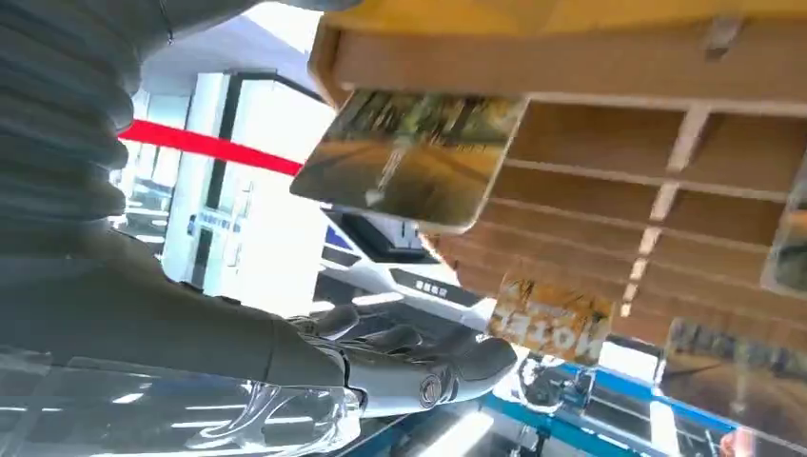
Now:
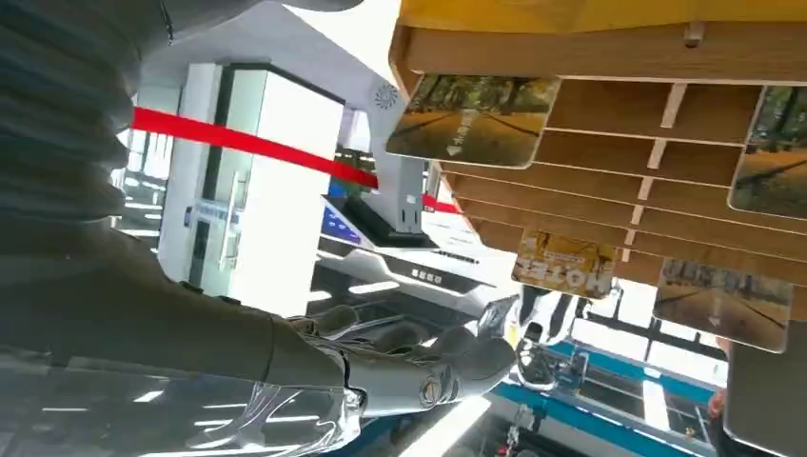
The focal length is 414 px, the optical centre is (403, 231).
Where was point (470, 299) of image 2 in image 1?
[475, 313]
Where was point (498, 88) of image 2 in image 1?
[443, 110]
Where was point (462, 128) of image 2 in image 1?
[388, 165]
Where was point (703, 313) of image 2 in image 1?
[724, 398]
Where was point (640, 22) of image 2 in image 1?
[640, 19]
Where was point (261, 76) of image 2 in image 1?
[268, 86]
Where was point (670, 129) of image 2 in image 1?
[683, 172]
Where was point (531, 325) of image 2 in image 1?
hidden
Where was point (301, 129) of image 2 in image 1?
[306, 140]
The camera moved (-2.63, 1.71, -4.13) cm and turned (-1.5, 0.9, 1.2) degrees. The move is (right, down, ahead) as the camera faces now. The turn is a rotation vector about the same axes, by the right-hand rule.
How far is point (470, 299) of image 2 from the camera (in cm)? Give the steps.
In image 1: (475, 313)
Lens distortion: small
With the camera's turn undone = (475, 313) rotated by (1.5, -0.9, -1.2) degrees = (470, 300)
Shift in y = 300 - 299 = 1 px, too small to triangulate
Depth ≈ 799.3 cm
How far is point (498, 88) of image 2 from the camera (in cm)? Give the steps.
In image 1: (443, 110)
Lens distortion: small
With the camera's turn undone = (443, 110) rotated by (1.5, -0.9, -1.2) degrees = (434, 98)
Shift in x = 434 - 498 = -64 px
Pixels from centre = 434 - 403 = 31 px
Depth = (focal length * move right - pixels from centre * move ahead) / shift = (414 * (-2.63) - 31 * (-4.13)) / (-64) = (-1088.82 - (-128.03)) / (-64) = -960.79 / (-64) = 15.0 cm
